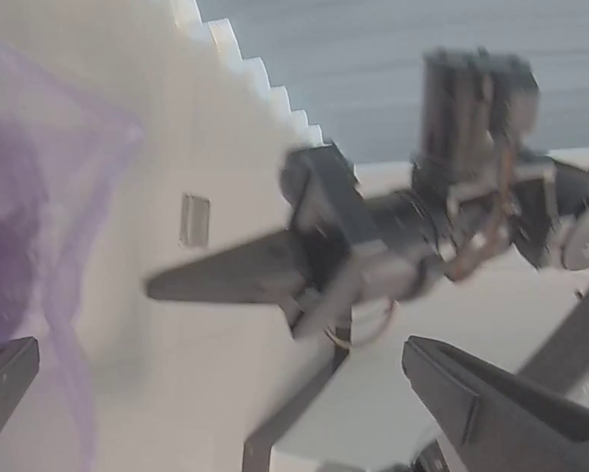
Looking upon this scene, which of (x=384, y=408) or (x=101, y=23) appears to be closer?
(x=101, y=23)

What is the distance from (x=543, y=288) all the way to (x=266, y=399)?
1.477m

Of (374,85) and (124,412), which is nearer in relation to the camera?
(124,412)

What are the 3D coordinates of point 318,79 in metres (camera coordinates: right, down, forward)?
(0.085, -0.479, 1.166)

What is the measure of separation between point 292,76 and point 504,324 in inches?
63.85

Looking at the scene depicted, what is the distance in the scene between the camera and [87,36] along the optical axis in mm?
515

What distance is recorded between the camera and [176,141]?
773 mm

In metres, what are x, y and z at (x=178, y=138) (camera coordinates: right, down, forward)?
(-0.241, -0.200, 0.778)

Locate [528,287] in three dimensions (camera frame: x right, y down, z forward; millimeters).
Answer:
(1187, 289, 1915)

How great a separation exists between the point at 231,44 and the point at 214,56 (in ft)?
0.286

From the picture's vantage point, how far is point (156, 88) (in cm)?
69.8

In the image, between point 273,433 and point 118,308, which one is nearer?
point 118,308

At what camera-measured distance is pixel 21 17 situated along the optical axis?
39.3 cm

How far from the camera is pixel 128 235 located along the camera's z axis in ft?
2.145

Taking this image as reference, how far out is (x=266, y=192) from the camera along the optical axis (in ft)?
4.030

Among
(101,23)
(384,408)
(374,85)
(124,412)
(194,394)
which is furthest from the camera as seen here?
(384,408)

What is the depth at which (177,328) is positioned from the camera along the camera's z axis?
80.9 centimetres

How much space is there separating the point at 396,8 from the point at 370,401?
54.17 inches

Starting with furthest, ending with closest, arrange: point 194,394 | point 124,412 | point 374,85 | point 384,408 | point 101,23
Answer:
point 384,408 → point 374,85 → point 194,394 → point 124,412 → point 101,23

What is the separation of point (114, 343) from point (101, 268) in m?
0.137

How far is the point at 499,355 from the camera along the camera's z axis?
6.223 ft

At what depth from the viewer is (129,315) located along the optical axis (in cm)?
66.5

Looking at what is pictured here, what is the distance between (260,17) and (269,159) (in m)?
0.478
